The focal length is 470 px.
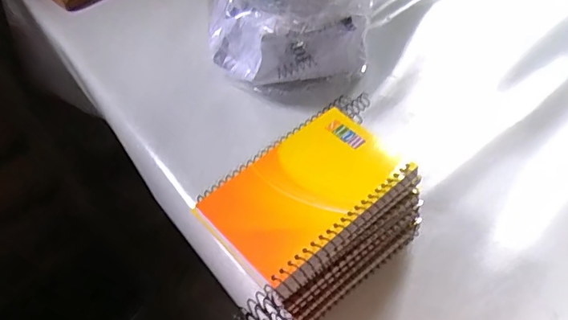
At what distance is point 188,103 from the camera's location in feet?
1.675

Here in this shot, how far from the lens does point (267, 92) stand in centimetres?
50.0

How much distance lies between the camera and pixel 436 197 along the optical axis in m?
0.411

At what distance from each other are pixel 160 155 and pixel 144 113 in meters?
0.056

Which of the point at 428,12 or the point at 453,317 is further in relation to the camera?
the point at 428,12

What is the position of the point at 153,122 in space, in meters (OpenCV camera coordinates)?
(-0.137, -0.039, 0.495)

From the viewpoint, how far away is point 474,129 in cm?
46.4

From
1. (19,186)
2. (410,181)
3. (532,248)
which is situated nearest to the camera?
(410,181)

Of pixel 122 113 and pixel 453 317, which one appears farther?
pixel 122 113

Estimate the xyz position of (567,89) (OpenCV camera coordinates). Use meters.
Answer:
(0.294, -0.073, 0.489)

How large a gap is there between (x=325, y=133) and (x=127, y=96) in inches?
10.54

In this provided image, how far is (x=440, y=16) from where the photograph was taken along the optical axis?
60.6 centimetres

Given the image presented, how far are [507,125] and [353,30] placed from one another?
0.177 m

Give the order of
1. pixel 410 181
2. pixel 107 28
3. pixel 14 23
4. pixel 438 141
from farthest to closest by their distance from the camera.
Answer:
1. pixel 14 23
2. pixel 107 28
3. pixel 438 141
4. pixel 410 181

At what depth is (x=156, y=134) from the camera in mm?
487

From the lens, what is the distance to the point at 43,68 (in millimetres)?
954

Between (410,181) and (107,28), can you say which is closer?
(410,181)

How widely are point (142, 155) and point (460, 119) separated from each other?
32.5 centimetres

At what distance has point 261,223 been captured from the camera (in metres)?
0.301

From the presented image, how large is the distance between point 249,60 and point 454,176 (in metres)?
0.225

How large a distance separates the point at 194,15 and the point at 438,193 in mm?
370

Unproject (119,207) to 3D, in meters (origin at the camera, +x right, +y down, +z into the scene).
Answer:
(-0.384, 0.109, 1.099)

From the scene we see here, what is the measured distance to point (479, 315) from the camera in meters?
0.337
